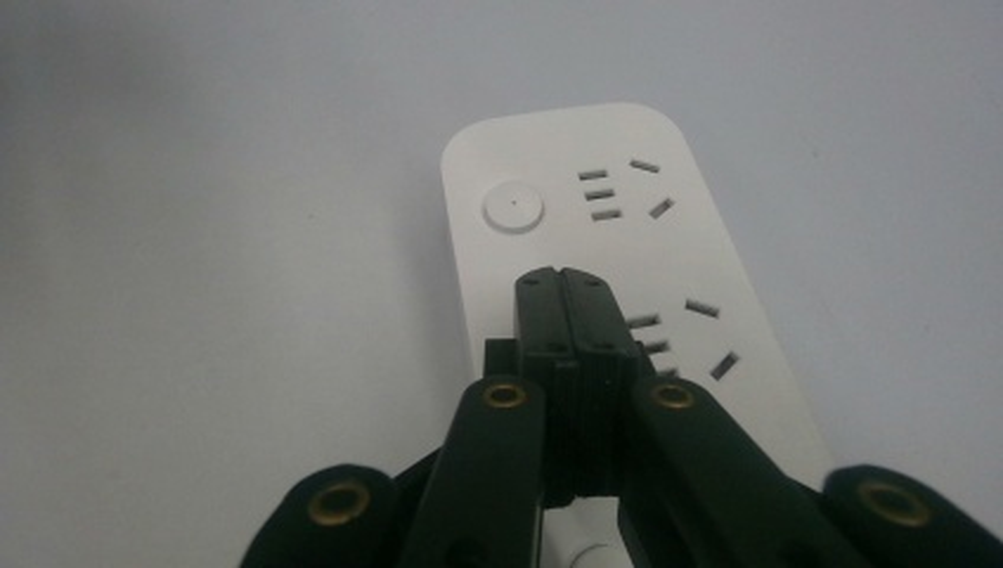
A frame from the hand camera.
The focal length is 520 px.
Width across the round button at pixel (514, 202), please. Report lengths in centimetres.
=> The span of the round button at pixel (514, 202) from edge to edge is 1.5 cm.
How far off is the long white plastic power strip at pixel (576, 188) from whoever took this picture in centimetres?
=> The long white plastic power strip at pixel (576, 188) is at a depth of 13.3 cm.
What's the depth to the round button at pixel (514, 202) in centimetres?
=> In camera coordinates, the round button at pixel (514, 202) has a depth of 12.9 cm.
